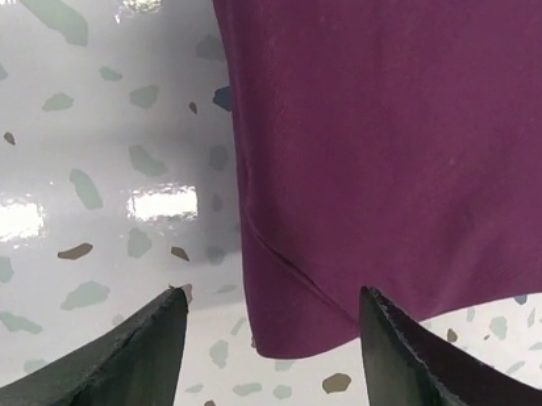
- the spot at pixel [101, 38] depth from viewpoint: 0.20 m
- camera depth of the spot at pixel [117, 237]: 0.23 m
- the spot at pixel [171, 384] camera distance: 0.13 m
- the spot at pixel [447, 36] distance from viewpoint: 0.20 m
